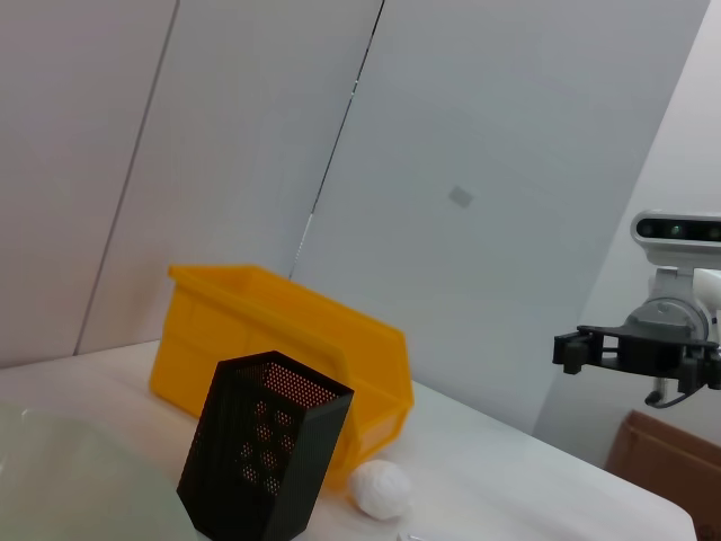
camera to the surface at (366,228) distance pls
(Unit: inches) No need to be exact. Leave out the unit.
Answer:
39
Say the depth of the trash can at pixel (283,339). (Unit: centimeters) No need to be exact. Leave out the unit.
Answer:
56
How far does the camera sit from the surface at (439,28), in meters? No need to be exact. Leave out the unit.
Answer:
0.93
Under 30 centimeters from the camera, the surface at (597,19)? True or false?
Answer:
false
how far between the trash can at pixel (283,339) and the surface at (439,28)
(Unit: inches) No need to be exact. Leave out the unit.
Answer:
22
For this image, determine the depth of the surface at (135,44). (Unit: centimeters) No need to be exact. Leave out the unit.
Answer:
58
